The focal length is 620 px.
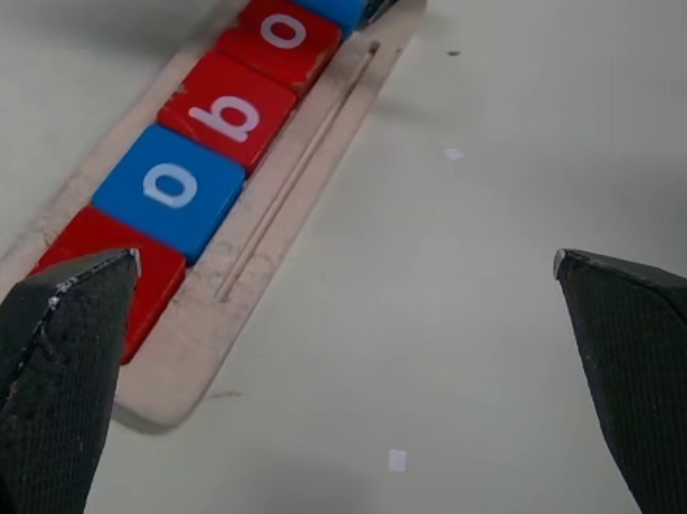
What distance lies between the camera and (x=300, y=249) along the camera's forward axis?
16.8 centimetres

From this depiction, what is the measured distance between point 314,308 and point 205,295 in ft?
0.09

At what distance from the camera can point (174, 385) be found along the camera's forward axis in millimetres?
144

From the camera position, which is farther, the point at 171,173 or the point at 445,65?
the point at 445,65

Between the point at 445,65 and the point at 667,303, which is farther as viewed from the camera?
the point at 445,65

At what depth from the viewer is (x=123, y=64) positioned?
17.6 cm

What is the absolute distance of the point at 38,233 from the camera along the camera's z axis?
14.9cm

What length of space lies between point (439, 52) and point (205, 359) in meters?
0.13

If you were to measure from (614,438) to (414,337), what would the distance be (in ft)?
0.25

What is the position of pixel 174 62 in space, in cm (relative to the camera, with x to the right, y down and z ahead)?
(-5.1, -5.9, 18.0)

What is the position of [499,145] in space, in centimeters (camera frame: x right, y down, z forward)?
(4.9, -3.6, 19.7)

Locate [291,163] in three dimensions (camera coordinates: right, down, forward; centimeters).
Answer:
(-1.5, -2.7, 17.6)

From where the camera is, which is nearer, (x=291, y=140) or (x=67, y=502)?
(x=67, y=502)

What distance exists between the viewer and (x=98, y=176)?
0.16 m

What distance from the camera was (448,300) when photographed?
0.560 feet

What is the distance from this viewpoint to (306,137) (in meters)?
0.18

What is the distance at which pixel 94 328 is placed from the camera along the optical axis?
8.1 centimetres

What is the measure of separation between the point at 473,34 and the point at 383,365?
0.409 ft

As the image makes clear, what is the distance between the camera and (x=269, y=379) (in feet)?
0.49

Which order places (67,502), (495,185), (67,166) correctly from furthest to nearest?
(495,185) → (67,166) → (67,502)

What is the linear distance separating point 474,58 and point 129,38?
114 millimetres

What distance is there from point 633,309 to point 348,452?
0.08 meters

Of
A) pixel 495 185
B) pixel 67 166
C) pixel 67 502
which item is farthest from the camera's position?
pixel 495 185
